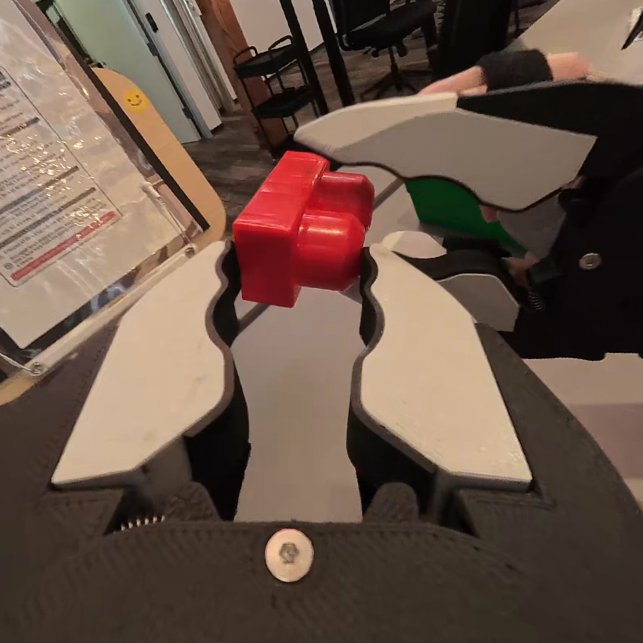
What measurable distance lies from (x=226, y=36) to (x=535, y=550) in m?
3.231

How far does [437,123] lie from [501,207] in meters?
0.035

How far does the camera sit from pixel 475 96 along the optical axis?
0.111m

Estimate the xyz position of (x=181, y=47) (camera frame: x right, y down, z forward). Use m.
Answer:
(-1.351, -2.657, 3.511)

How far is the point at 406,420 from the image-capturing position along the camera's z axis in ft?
0.244

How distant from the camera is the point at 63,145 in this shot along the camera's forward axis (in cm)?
38.6

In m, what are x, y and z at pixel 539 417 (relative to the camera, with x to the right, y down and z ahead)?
(0.039, 0.016, 0.077)

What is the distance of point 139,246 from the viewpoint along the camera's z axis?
0.436 metres

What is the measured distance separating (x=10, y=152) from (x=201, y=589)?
47.2 cm

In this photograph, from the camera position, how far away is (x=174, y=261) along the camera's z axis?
445 mm

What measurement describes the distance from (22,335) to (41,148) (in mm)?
189

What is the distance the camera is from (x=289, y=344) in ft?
1.643

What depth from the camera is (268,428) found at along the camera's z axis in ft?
1.404

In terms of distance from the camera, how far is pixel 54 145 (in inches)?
15.03

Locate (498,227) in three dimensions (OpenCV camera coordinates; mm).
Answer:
(210, -118, 482)

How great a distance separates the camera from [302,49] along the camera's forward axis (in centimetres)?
176.1
